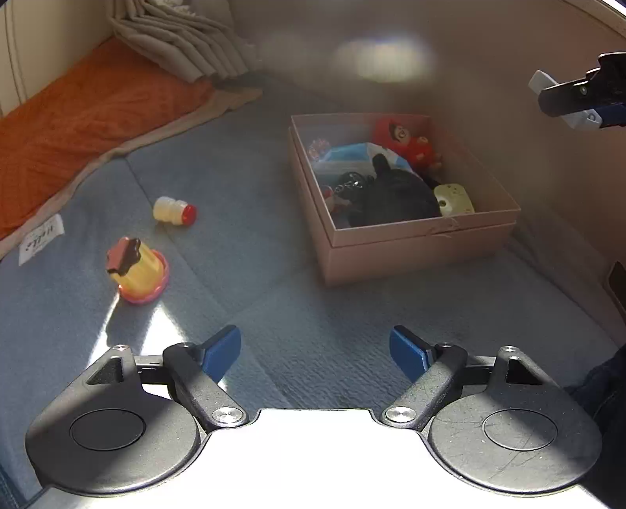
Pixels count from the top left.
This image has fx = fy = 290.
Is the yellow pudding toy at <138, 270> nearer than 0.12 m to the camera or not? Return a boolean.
False
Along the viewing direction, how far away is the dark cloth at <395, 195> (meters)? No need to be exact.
About 0.23 m
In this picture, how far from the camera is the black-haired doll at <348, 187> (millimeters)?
About 271 mm
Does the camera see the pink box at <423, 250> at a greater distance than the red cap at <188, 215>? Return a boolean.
False
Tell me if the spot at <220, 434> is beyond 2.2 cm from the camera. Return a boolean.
True
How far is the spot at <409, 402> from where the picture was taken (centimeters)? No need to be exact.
About 7 cm
